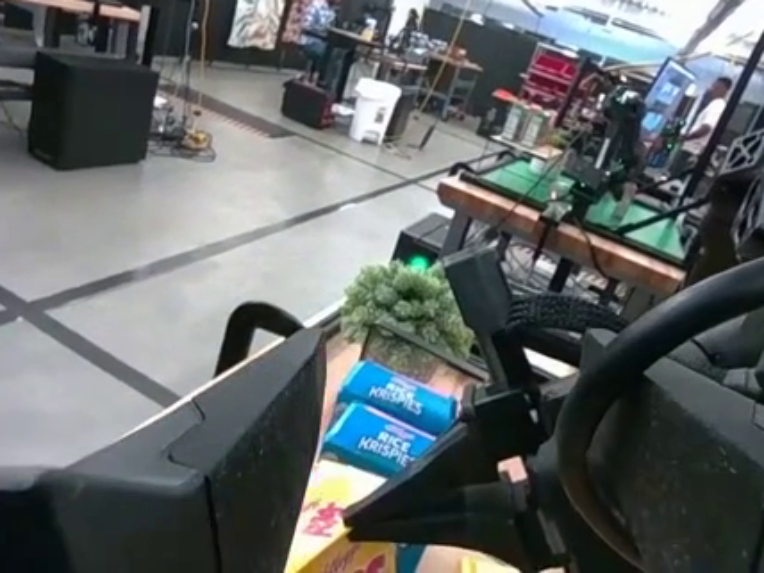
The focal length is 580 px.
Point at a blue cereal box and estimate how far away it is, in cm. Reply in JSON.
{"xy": [375, 445], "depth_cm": 32.6}
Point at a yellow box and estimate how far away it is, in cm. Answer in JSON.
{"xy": [320, 547], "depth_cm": 26.0}
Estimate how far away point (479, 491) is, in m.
0.237
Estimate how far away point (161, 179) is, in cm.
350.2
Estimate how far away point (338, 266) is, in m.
3.161
